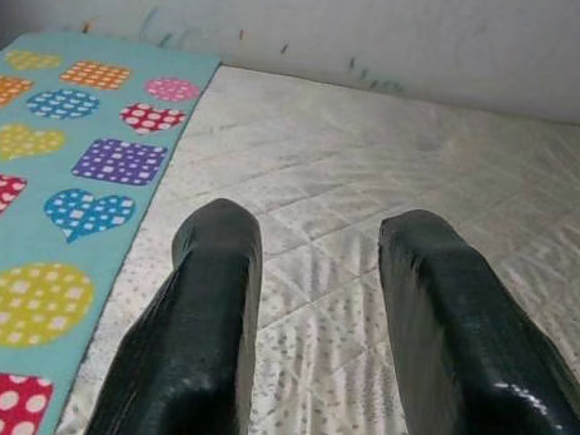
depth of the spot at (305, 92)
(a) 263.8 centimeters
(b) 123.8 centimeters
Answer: b
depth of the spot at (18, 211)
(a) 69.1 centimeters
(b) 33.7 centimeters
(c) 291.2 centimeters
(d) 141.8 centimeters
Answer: a
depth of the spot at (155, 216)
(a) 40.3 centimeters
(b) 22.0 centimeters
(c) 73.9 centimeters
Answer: c
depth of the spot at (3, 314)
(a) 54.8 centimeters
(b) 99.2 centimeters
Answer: a
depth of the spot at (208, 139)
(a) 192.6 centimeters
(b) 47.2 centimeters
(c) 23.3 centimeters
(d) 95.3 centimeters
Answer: d
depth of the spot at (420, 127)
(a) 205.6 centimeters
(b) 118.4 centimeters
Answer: b
